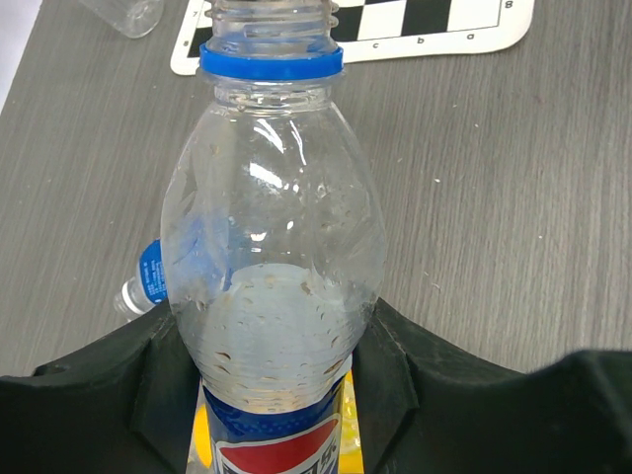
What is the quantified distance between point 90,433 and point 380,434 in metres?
0.07

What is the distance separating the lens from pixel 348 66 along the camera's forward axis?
374mm

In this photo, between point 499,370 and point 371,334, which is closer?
point 499,370

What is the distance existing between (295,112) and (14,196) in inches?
21.41

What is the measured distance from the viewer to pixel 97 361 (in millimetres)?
74

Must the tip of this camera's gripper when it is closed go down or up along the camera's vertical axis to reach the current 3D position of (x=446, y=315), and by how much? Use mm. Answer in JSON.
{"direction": "down", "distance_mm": 34}

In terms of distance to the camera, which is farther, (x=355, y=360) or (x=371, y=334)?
(x=355, y=360)

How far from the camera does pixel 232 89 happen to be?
0.268 feet

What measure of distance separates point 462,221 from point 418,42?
15.6 centimetres

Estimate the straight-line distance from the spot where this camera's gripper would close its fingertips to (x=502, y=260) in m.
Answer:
0.20

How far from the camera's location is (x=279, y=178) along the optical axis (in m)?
0.08

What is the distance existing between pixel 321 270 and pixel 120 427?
4.7cm

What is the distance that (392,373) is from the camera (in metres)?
0.09

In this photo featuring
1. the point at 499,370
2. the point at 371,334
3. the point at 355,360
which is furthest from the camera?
the point at 355,360

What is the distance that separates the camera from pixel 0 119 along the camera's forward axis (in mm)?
540

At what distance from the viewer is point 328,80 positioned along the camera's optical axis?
0.08 m

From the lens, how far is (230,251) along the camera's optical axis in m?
0.09

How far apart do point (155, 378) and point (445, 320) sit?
0.24 meters

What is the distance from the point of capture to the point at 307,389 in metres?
0.10

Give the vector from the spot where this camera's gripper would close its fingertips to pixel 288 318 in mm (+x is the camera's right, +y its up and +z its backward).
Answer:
(9, 2, 59)

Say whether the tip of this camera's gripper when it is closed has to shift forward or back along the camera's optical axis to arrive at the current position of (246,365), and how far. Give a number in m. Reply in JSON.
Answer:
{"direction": "back", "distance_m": 0.054}

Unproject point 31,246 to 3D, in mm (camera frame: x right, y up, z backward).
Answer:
(-322, -11, -455)

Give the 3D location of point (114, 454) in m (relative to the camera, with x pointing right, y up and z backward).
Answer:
(-0.033, -0.035, -0.066)

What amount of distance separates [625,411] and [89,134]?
1.756 feet

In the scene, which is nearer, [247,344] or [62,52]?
[247,344]

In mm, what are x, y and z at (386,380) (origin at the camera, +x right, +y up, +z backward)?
(15, -31, -93)

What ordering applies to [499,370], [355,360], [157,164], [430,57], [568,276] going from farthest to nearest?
[157,164], [430,57], [568,276], [355,360], [499,370]
